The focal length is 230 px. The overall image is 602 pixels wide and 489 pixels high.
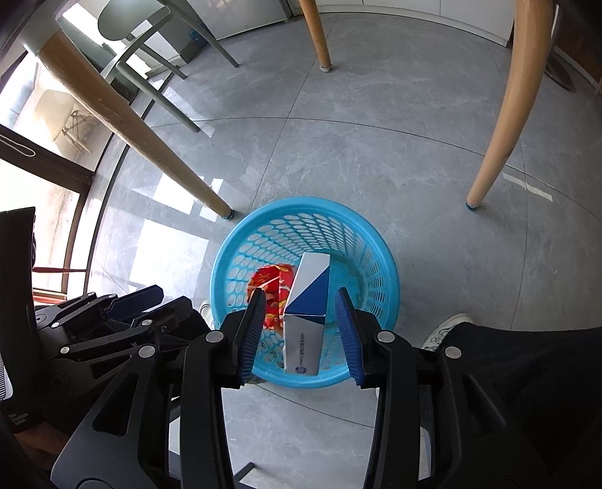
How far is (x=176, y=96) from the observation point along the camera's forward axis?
3.115ft

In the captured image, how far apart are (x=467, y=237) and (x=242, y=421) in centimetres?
79.0

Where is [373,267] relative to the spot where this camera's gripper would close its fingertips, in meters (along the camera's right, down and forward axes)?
(0.113, 0.009, 0.213)

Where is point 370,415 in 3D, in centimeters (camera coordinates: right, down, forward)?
(17.6, 43.7, 42.5)

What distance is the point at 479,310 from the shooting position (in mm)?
407

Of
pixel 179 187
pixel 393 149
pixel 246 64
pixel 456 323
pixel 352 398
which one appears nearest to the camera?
pixel 456 323

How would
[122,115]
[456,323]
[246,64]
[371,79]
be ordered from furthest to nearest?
[246,64] > [371,79] > [456,323] > [122,115]

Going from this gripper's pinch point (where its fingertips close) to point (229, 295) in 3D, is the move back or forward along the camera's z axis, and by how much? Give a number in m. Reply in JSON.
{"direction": "forward", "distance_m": 0.224}

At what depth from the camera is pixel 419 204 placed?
19.88 inches

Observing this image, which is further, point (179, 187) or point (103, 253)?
point (103, 253)

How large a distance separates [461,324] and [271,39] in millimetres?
1334

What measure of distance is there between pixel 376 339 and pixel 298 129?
0.685 m

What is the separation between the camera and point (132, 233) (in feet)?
2.614

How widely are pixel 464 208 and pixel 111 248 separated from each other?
4.478 ft

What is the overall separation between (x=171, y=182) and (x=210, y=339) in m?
0.876

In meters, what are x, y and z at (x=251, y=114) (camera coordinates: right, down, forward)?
(-0.169, -0.434, 0.724)

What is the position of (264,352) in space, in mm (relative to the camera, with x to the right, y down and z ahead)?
(-54, 179, 329)

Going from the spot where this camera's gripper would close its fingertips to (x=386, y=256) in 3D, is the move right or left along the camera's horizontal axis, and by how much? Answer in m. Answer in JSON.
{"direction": "right", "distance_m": 0.105}

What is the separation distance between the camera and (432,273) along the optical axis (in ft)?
1.523

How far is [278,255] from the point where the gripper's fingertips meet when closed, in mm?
333

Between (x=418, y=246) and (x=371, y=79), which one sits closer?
(x=418, y=246)

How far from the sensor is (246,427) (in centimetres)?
49.9

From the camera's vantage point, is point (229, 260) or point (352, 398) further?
point (352, 398)

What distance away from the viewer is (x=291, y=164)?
628 millimetres

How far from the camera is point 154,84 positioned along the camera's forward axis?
3.589 ft

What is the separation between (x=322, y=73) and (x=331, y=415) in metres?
1.063

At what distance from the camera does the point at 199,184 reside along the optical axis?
465mm
